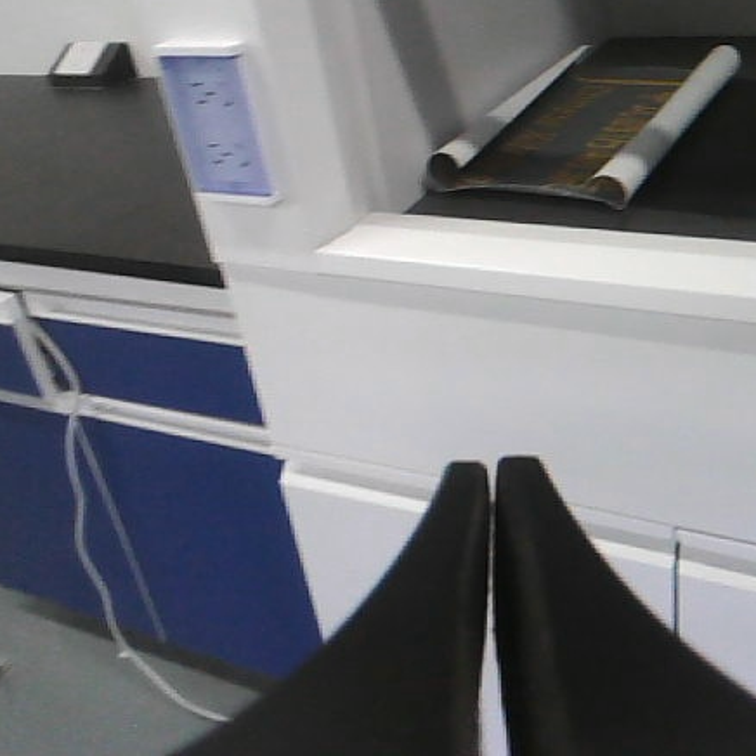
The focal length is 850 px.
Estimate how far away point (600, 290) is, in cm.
56.4
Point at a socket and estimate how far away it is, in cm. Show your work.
Position in the image: (205, 84)
Edges: (197, 50), (234, 198)
Size in the image = √((234 − 197)² + (198 − 50)²) = 153 px
True size ≈ 10.7 cm
Distance from the camera = focal length × true size ÷ size in the image = 850 × 10.7 ÷ 153 = 59.4 cm
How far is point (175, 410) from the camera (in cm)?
101.6
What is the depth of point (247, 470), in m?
1.024
